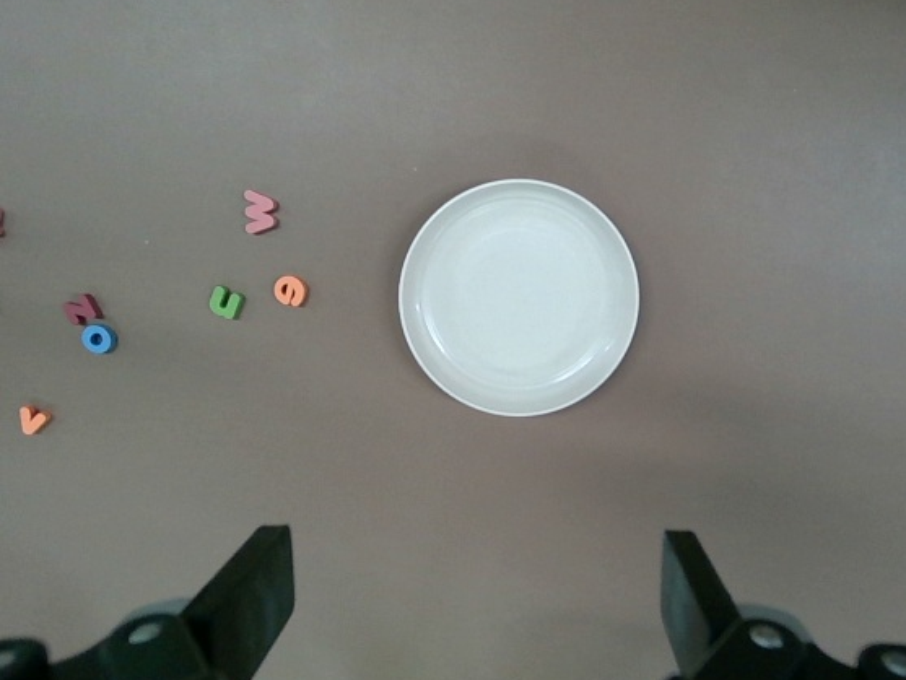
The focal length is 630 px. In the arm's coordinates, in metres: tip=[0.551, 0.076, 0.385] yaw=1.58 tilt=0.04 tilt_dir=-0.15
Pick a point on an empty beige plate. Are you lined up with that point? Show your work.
Empty beige plate: pixel (521, 295)
Where the gripper would land: (510, 314)
Error right in the image: about 0.009 m
Error up in the image: about 0.017 m
Image right, in the arm's axes = (cos(yaw), sin(yaw)) = (cos(1.58), sin(1.58)) = (-0.009, 1.000)
Image up, in the arm's axes = (-sin(yaw), cos(yaw)) = (-1.000, -0.009)
Move = error right * image right + error up * image up = 0.009 * (-0.009, 1.000) + 0.017 * (-1.000, -0.009) = (-0.017, 0.009) m
Target = tip + move = (0.551, 0.076) + (-0.017, 0.009) = (0.534, 0.085) m
Length of the move = sqrt((-0.017)^2 + 0.009^2) = 0.019 m
Lined up (within 0.02 m)? 0.019 < 0.02, so yes
